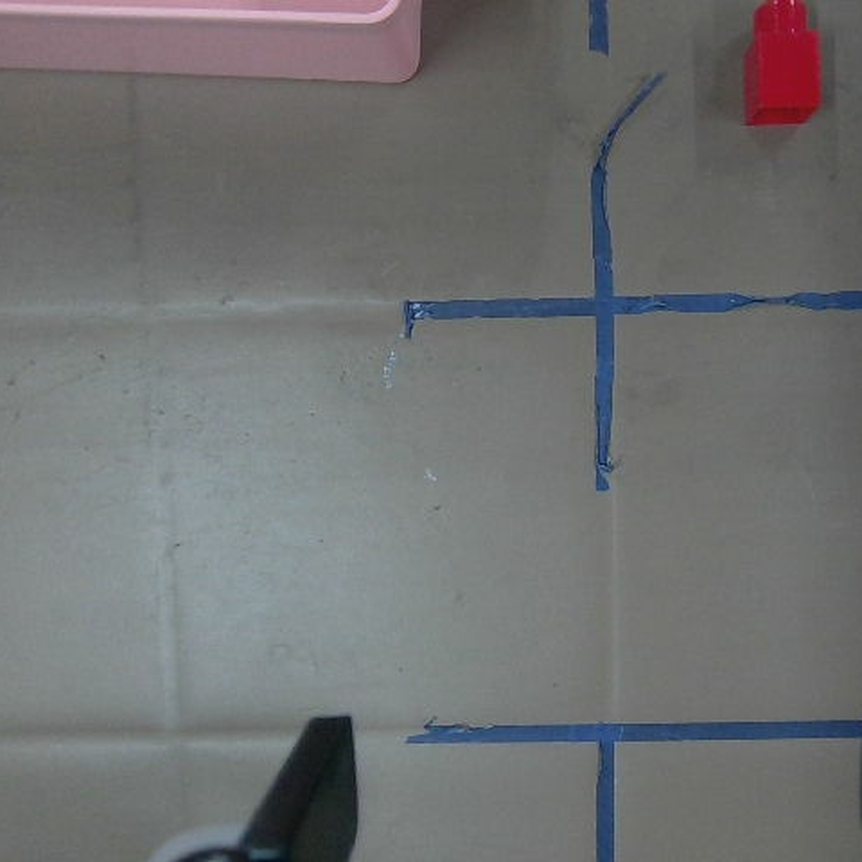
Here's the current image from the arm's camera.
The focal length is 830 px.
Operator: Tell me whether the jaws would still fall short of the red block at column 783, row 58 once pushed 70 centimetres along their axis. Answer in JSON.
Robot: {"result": false}
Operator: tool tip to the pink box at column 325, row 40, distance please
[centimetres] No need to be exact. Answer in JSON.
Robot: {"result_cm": 34}
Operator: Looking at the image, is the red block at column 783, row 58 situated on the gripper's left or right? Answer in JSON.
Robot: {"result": "right"}
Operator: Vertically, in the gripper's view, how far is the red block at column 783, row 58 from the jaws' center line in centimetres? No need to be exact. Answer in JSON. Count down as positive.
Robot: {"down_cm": -22}
